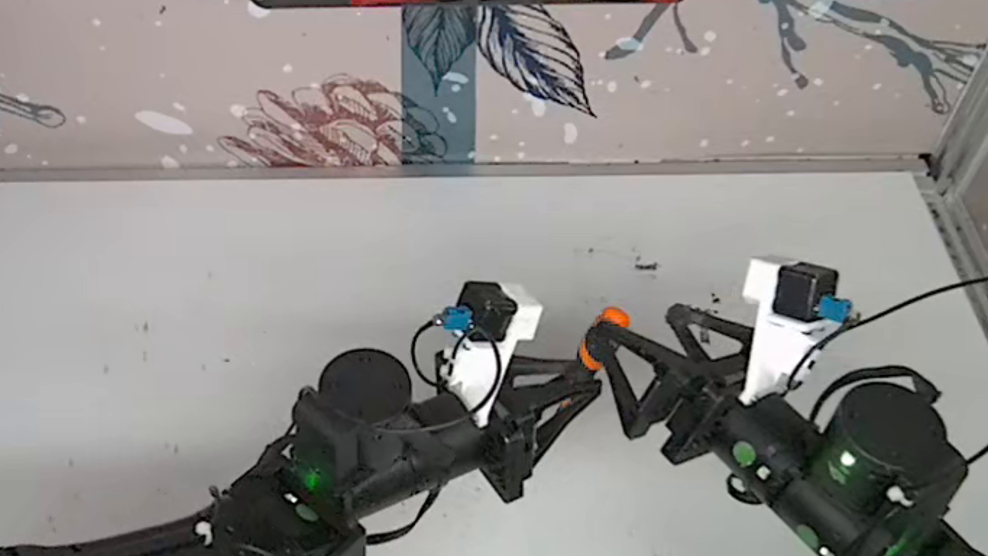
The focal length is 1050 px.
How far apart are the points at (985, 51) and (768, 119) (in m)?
0.233
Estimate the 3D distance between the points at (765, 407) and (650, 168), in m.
0.644
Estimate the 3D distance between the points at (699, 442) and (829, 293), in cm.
12.4
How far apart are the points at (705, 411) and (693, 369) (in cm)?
2.8
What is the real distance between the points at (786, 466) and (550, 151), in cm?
65.6
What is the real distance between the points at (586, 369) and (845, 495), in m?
0.202
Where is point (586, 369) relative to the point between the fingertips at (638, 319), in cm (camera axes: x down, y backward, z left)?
3.6, 0.0, 3.7
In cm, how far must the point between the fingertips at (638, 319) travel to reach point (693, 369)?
9.9
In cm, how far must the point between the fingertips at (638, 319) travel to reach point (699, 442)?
10.6
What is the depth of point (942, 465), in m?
0.560
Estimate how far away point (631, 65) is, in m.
1.174
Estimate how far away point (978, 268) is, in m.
1.201
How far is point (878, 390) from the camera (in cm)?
59.1
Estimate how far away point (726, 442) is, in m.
0.671
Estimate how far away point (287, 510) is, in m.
0.660
